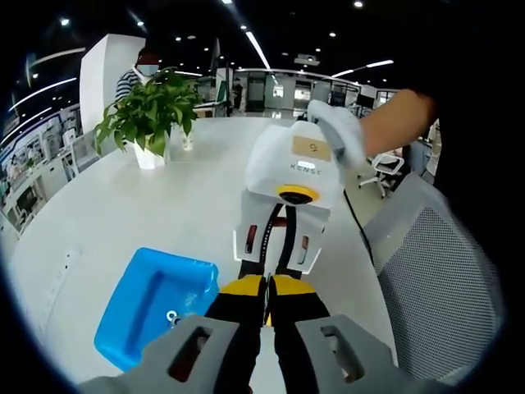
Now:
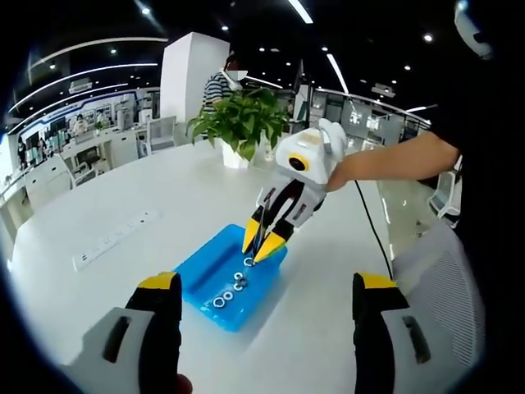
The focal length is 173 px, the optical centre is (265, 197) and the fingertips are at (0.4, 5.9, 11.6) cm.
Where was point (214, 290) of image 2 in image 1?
[152, 338]
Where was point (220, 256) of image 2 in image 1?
[145, 293]
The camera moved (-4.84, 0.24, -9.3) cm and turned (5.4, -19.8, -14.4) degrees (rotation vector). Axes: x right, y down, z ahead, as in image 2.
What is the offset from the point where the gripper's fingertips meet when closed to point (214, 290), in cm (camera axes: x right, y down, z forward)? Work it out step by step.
In image 1: (152, 338)
Lens distortion: too large to triangulate
Depth ≈ 24.5 cm
Right of the camera ≈ -8.3 cm
Down from the camera ≈ 15.2 cm
From the fingertips = (right, down, depth) - fingertips = (-8.3, 15.2, 24.5) - (0.4, 5.9, 11.6) = (-8.7, 9.3, 12.9) cm
Would the fingertips close on that exact spot? no
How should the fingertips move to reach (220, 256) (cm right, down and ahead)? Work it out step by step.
In image 1: (145, 293)
Lens distortion: too large to triangulate
Depth ≈ 30.3 cm
Right of the camera ≈ -8.4 cm
Down from the camera ≈ 11.1 cm
From the fingertips = (right, down, depth) - fingertips = (-8.4, 11.1, 30.3) - (0.4, 5.9, 11.6) = (-8.8, 5.2, 18.7) cm
Would the fingertips close on that exact spot? no
